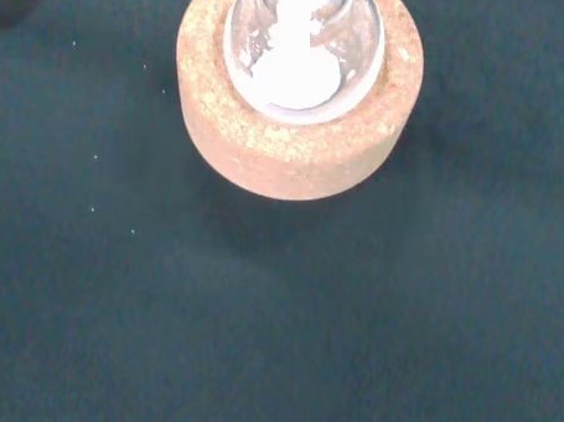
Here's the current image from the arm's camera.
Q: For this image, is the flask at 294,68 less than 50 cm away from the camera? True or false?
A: True
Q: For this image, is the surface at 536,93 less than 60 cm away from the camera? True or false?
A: True
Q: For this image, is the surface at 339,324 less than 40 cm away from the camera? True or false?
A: True
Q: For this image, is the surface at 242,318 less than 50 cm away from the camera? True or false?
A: True
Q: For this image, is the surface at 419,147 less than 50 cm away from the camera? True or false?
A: True
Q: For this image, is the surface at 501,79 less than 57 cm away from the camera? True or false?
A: True
